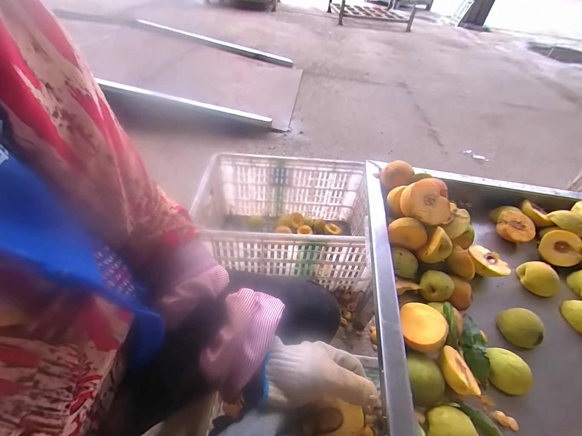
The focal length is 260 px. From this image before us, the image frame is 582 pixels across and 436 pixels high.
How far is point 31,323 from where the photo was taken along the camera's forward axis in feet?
0.476

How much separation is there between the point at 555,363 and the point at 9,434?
54.6 centimetres

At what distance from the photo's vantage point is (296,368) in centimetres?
25.4

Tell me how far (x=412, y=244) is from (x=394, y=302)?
130mm

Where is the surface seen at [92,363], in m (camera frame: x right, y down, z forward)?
(-0.134, 0.099, 0.178)

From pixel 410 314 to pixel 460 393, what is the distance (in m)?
0.094

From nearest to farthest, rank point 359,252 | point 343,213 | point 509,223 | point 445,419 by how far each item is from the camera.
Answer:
point 445,419 < point 509,223 < point 359,252 < point 343,213

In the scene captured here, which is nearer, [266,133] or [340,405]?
[340,405]

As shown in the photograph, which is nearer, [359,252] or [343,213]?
[359,252]

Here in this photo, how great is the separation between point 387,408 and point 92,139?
0.334 metres

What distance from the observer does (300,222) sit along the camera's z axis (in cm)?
95.6

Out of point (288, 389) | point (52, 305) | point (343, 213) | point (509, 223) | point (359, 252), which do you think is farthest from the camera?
point (343, 213)

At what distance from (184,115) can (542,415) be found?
1.776 m

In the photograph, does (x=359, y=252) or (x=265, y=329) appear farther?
(x=359, y=252)

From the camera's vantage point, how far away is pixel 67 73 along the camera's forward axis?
0.158 metres

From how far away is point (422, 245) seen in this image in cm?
41.6

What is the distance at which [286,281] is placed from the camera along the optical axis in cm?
35.1

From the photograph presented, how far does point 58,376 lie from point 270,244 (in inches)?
20.11

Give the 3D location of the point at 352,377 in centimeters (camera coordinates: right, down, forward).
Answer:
(5.9, 15.4, 25.4)

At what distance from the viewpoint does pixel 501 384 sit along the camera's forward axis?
0.315m

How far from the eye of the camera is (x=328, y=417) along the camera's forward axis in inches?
10.58

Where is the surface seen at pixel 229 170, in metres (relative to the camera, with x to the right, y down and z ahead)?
(-0.208, -0.162, 0.899)

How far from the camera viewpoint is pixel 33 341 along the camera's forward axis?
14.4 centimetres
